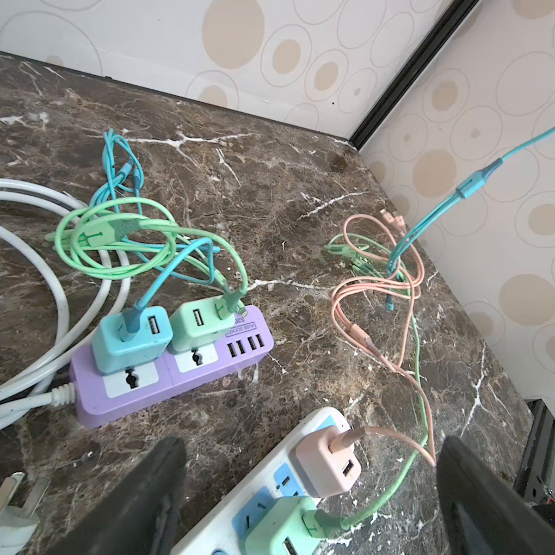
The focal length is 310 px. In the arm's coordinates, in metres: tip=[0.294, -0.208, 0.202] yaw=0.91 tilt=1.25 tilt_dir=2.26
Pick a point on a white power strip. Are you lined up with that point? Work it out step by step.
White power strip: at (275, 478)
Going straight down, the gripper lands at: (154, 521)
Offset right in the image ≈ 0.078 m
Offset up in the image ≈ 0.027 m
Image right, in the arm's axes = (cos(yaw), sin(yaw)) = (cos(0.91), sin(0.91)) = (0.614, 0.790)
Image up, in the arm's axes = (-sin(yaw), cos(yaw)) = (-0.790, 0.614)
Move = offset right × image right + offset up × image up = 0.078 × (0.614, 0.790) + 0.027 × (-0.790, 0.614) = (0.027, 0.078) m
Target = tip + move = (0.294, -0.208) + (0.027, 0.078) = (0.321, -0.130) m
Length of the move = √(0.027² + 0.078²) = 0.083 m
Lined up (within 0.02 m)? 0.083 ≥ 0.02, so no
